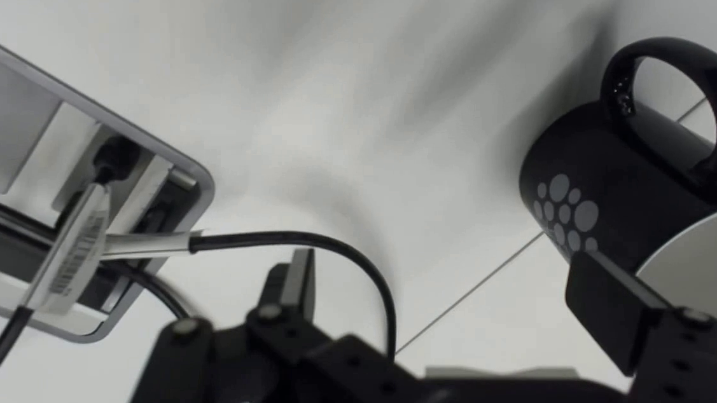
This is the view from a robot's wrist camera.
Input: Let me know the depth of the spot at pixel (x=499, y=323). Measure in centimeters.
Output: about 34.1 cm
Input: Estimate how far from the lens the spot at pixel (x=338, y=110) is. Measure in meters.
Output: about 0.236 m
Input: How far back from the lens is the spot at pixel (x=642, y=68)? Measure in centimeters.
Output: about 24.5 cm
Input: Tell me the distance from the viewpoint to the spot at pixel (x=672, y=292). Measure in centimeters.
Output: about 20.6 cm
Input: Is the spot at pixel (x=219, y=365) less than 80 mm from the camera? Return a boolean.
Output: false
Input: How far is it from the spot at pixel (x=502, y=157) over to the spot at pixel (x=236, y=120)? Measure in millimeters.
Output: about 146 mm
